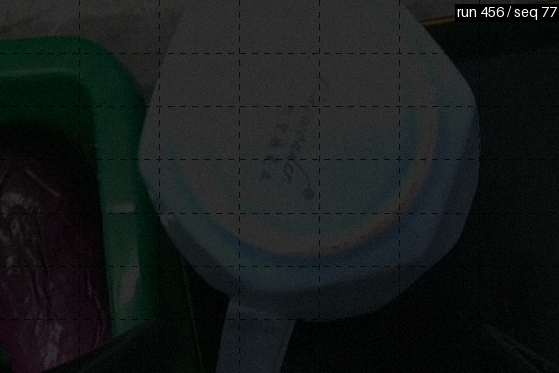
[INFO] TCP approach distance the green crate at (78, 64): 56 millimeters
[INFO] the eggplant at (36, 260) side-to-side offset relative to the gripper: 88 millimeters left
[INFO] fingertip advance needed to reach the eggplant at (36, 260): 25 millimeters
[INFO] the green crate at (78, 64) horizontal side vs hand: left
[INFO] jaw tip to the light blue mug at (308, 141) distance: 65 millimeters
